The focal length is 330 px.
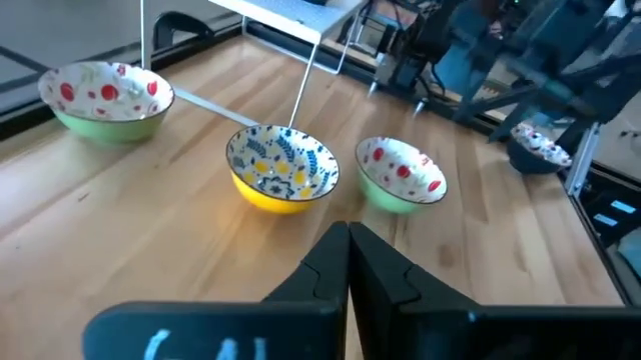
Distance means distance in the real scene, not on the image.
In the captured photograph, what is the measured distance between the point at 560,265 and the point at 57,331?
55.4 cm

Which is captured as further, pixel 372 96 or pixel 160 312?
pixel 372 96

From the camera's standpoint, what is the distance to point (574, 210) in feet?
1.884

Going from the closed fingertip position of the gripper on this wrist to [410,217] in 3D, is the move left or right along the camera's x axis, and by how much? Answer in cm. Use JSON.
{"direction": "right", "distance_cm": 10.3}

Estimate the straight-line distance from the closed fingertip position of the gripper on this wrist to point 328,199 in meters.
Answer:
0.287

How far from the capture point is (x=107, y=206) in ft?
0.975

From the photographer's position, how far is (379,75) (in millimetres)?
704

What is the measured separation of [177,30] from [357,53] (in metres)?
0.423

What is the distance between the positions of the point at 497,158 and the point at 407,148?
11.72 inches

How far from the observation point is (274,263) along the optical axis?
307mm

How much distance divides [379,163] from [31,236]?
1.210 ft

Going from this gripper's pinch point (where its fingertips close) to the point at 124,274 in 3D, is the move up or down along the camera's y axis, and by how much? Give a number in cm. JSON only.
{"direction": "down", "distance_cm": 5.4}

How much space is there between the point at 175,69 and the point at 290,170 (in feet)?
0.934

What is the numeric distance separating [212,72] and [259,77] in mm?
81

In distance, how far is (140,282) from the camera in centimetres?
25.7

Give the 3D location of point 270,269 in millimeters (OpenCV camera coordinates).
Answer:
(-48, 80, 302)

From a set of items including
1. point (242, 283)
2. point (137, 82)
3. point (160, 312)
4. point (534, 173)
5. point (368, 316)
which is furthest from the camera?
point (534, 173)

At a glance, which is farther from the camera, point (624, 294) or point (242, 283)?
point (624, 294)

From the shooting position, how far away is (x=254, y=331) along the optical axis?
0.114 feet

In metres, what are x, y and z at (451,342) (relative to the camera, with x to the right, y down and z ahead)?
(0.017, 0.021, 0.042)

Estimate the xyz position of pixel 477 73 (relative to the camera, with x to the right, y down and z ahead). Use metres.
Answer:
(0.178, -0.126, 0.371)

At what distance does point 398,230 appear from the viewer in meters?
0.395

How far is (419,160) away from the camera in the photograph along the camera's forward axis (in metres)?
0.439

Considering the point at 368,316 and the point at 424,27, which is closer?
the point at 368,316

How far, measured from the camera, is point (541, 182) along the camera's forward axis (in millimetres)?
616

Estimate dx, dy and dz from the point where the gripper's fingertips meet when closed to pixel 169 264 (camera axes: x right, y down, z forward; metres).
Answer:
(-0.140, 0.050, 0.165)

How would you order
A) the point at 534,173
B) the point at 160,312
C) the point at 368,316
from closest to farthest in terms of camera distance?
the point at 160,312 → the point at 368,316 → the point at 534,173
